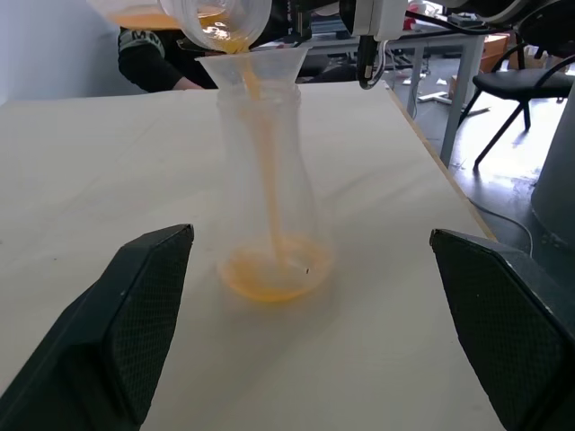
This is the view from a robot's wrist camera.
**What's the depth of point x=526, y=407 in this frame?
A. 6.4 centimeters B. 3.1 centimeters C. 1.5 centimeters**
A. 6.4 centimeters

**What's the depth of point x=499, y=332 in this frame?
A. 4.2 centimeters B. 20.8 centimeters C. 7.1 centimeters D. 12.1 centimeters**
C. 7.1 centimeters

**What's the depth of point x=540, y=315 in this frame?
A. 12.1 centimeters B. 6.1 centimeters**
B. 6.1 centimeters

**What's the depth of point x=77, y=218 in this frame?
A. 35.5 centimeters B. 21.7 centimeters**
A. 35.5 centimeters

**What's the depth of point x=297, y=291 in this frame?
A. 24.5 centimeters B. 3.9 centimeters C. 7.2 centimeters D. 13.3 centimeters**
A. 24.5 centimeters

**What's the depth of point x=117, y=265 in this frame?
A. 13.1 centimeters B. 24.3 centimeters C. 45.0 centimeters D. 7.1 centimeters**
D. 7.1 centimeters

